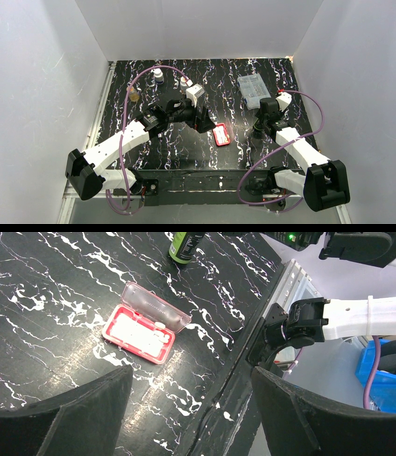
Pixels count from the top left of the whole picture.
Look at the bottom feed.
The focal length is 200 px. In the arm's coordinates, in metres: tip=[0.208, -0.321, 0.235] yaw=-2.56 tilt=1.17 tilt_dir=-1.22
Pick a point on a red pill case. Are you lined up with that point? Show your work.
Red pill case: at (140, 327)
Spot straight below the gripper: (130, 383)
Gap right in the picture ~ 0.009 m
Gap up in the picture ~ 0.098 m
Picture right, in the arm's axes = (cos(yaw), sin(yaw)) = (cos(-2.56), sin(-2.56)) = (-0.836, -0.549)
Picture up, in the arm's axes = (-sin(yaw), cos(yaw)) = (0.549, -0.836)
Move = gap right * picture right + gap up * picture up = 0.009 * (-0.836, -0.549) + 0.098 * (0.549, -0.836) = (0.046, -0.087) m
New position = tip + move = (0.208, -0.321) + (0.046, -0.087) = (0.254, -0.408) m
Length of the move = sqrt(0.046**2 + (-0.087)**2) = 0.098 m
Lined up (within 0.02 m)? 0.098 >= 0.02, so no
